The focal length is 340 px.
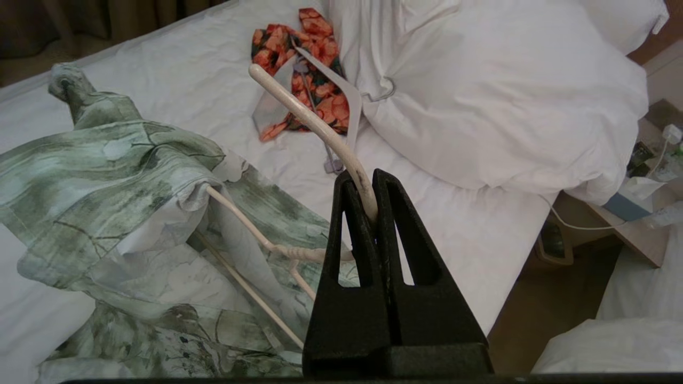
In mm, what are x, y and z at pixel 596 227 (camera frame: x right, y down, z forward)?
(943, 125, 1264)

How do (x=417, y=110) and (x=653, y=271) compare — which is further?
(x=653, y=271)

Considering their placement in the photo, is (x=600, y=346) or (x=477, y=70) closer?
(x=477, y=70)

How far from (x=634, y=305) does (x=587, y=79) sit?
799 mm

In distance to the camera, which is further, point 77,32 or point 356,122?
point 77,32

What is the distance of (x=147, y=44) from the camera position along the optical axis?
0.88 metres

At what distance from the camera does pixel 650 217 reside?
124.0 cm

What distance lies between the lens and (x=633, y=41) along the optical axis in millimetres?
925

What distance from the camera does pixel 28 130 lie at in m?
0.70

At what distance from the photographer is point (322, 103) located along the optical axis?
95.1 cm

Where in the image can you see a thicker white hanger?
(355,104)

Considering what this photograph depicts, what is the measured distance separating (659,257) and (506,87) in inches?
37.75

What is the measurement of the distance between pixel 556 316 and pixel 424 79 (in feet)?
4.72

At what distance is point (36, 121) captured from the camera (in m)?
0.72

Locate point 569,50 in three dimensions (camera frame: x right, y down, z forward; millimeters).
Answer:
(537, -338, 805)

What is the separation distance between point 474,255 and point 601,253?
1178 mm

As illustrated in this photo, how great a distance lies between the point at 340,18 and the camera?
3.309 ft

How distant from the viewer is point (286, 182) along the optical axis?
83.8 centimetres
